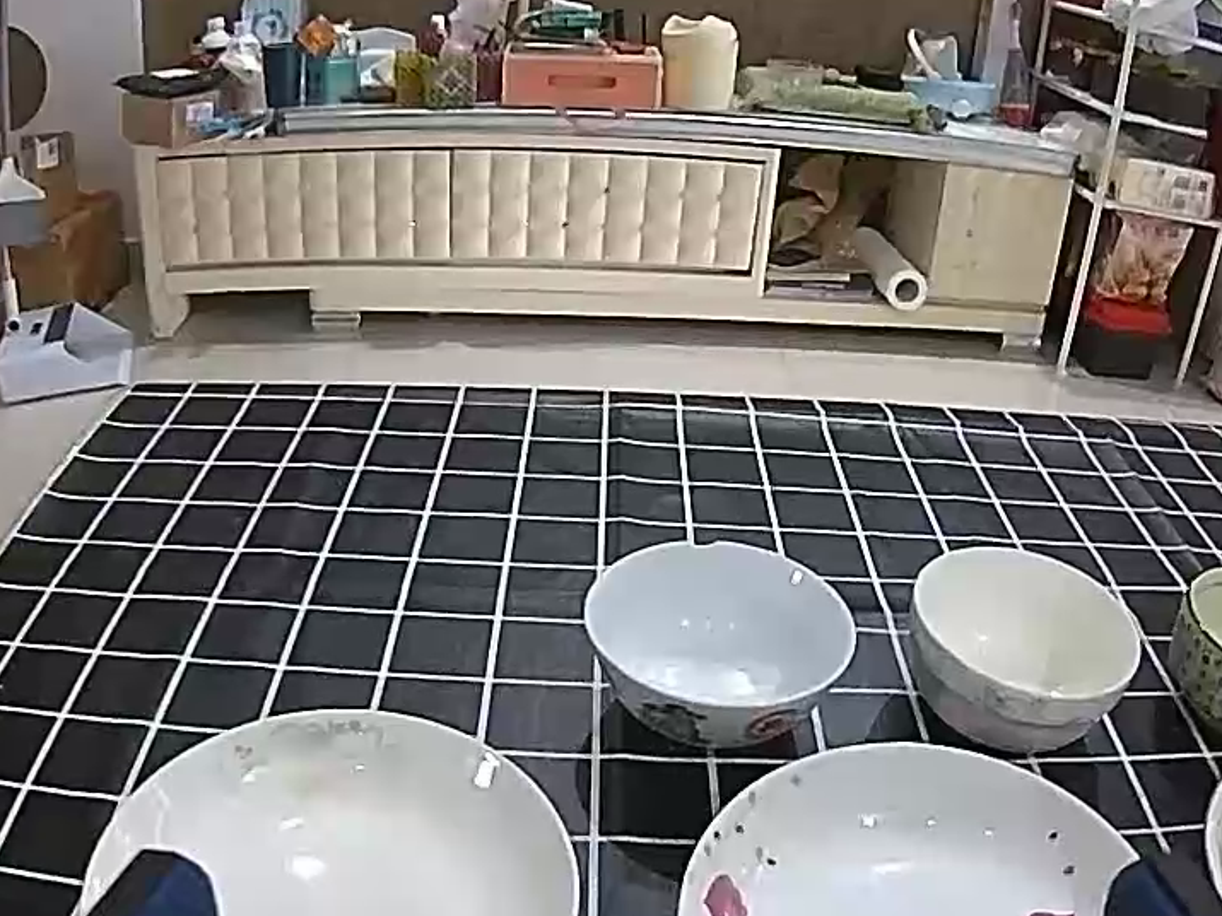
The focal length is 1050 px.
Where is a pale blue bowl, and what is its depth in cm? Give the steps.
Position in the image: (718, 641)
Edge pixels: (592, 647), (855, 647)
Size in pixels = 855 - 592 = 263 px
Real size ~ 11.3 cm
Depth = focal length * real size / size in pixels = 1050 * 11.3 / 263 = 45.1 cm
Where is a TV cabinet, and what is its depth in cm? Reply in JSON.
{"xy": [569, 205], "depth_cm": 174.5}
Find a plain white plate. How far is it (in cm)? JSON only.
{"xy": [339, 906], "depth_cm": 35.3}
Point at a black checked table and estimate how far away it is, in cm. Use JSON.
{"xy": [330, 530], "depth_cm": 56.8}
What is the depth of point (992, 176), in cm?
178.0
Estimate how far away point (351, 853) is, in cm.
37.1
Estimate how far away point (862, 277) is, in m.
1.939
